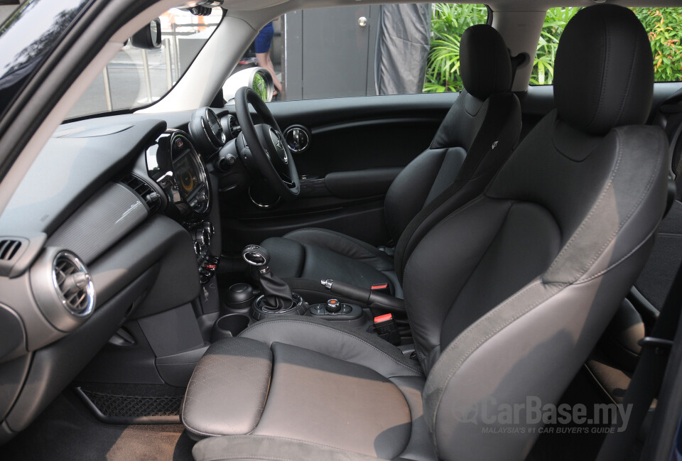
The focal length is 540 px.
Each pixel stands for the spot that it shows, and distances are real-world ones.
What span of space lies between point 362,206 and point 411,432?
154 cm

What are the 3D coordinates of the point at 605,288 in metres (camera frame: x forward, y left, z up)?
(0.85, -0.42, -0.09)

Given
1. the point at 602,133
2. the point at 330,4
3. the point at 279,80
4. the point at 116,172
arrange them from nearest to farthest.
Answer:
the point at 602,133
the point at 116,172
the point at 330,4
the point at 279,80

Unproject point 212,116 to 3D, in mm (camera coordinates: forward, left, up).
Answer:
(1890, 452, 401)

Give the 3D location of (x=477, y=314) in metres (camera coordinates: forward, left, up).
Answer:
(1.18, -0.30, -0.18)

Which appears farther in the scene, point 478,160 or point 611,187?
point 478,160

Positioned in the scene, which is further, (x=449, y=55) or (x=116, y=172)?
(x=449, y=55)

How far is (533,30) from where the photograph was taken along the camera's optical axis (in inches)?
91.7

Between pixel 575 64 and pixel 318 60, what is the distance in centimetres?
295

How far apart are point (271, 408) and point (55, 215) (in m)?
0.55

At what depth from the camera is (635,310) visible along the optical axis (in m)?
1.36

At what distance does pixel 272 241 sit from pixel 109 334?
2.88 feet

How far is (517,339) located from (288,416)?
461 millimetres

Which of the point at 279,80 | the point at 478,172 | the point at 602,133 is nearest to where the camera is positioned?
the point at 602,133

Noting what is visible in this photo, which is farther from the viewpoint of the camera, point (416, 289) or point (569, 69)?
point (416, 289)

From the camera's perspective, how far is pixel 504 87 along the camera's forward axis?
1726 mm

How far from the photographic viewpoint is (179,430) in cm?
157

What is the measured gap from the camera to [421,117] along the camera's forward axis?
2.62 metres

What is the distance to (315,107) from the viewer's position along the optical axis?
2.58m

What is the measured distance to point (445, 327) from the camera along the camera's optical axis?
1.31 metres

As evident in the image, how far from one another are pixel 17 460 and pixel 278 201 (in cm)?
135

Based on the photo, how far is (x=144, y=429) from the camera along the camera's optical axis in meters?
1.57

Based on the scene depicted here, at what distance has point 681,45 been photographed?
3.31 m
